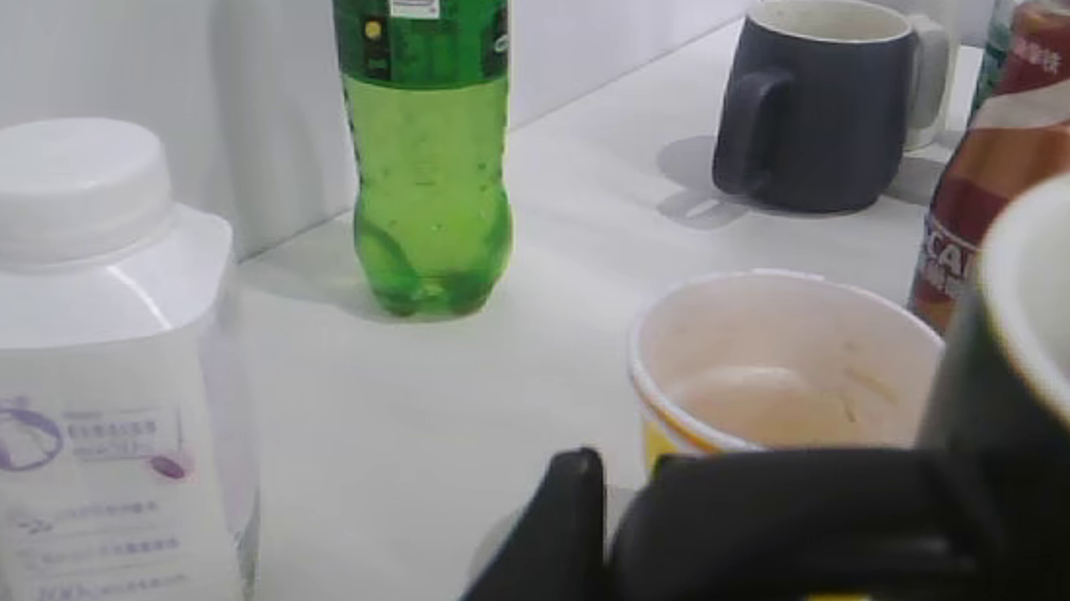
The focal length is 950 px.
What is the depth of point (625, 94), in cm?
60.8
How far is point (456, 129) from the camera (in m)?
0.33
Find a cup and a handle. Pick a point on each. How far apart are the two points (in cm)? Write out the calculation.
Cup: at (833, 74), depth ≈ 42.7 cm
Handle: at (748, 123), depth ≈ 41.9 cm
Gap across the image ≈ 4.5 cm
Depth gap = 42.7 - 41.9 = 0.8 cm
Distance = √(gap across the image² + depth gap²) = √(4.5² + 0.8²) = 4.6 cm
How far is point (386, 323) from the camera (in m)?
0.36
